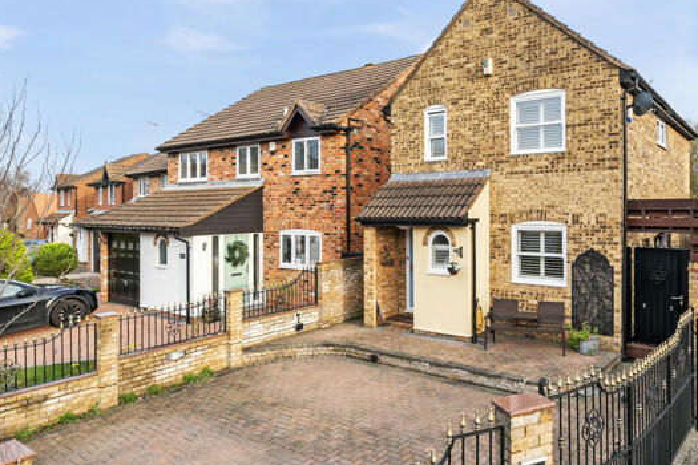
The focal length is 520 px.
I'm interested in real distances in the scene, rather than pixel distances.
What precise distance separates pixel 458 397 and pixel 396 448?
2162mm

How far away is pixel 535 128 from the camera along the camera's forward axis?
36.9 feet

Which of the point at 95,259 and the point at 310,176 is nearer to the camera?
the point at 310,176

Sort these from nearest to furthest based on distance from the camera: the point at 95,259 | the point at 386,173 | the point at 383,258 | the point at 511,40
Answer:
1. the point at 511,40
2. the point at 383,258
3. the point at 386,173
4. the point at 95,259

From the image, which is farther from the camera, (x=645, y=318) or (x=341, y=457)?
(x=645, y=318)

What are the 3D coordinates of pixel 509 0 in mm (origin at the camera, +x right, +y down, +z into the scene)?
(3782, -5446, 11474)

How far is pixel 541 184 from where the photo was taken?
1114 centimetres

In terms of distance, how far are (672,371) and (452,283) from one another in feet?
21.0

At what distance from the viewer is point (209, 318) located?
13.3 meters

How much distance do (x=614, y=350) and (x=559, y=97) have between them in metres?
5.61

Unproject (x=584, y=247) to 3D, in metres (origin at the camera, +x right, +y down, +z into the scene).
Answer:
(5.11, 0.34, 10.46)

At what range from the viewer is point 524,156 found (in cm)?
1139

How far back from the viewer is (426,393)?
953 cm

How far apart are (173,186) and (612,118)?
55.6ft

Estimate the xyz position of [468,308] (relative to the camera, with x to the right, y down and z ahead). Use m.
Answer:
(2.82, 1.75, 11.74)

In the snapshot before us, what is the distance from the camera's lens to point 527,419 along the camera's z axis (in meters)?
3.91

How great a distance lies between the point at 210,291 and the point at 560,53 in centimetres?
1231

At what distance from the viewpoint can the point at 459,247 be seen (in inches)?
470

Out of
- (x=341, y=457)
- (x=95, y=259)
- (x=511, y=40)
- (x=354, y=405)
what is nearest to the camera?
(x=341, y=457)

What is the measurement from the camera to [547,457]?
404 centimetres

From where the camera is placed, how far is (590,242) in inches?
407

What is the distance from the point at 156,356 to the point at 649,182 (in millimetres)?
11254

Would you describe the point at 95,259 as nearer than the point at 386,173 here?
No
